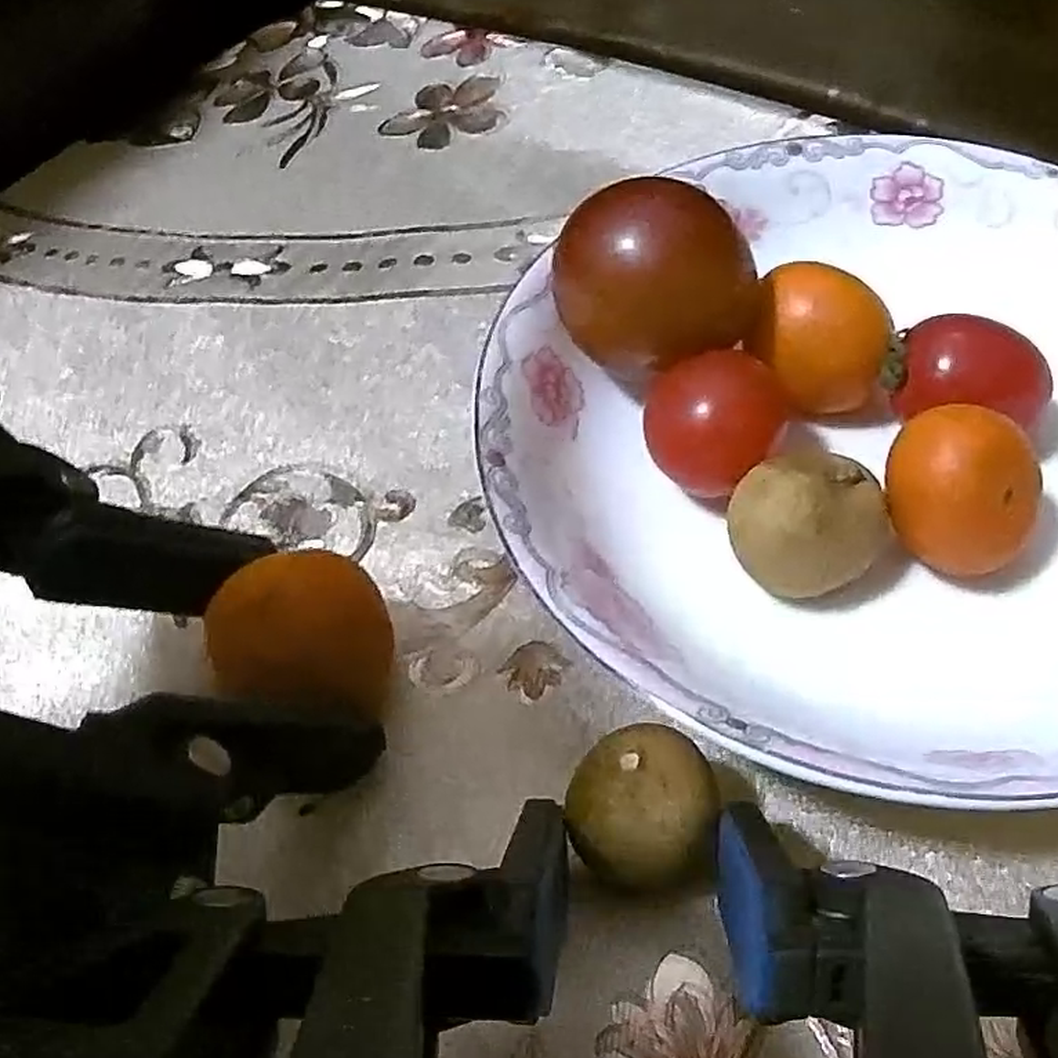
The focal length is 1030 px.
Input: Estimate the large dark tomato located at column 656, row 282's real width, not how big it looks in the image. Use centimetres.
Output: ~4.0 centimetres
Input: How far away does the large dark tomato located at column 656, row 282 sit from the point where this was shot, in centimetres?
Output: ~19.0 centimetres
